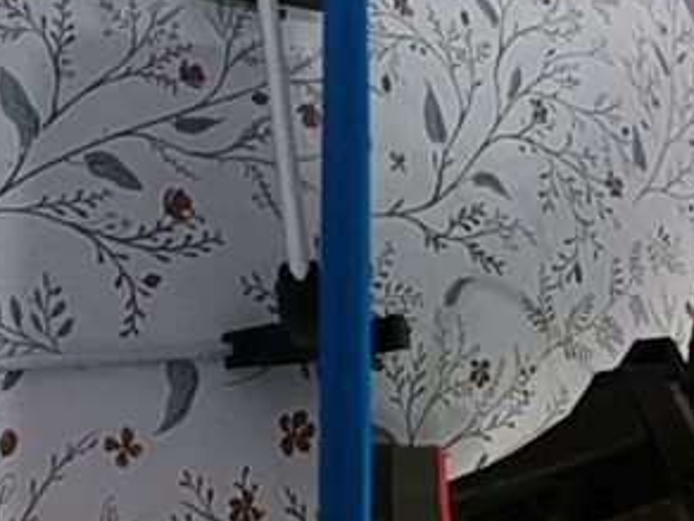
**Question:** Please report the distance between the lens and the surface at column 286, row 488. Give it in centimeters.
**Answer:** Roughly 28.7 cm

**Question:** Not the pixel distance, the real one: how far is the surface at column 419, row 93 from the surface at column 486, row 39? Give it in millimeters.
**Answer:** Roughly 75 mm

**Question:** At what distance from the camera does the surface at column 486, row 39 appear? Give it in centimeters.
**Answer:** Roughly 42.8 cm

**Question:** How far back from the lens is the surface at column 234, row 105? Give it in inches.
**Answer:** Roughly 12.2 in

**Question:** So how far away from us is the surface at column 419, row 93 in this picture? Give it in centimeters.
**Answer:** Roughly 38.2 cm

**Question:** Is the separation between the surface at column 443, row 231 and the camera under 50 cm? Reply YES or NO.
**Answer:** YES

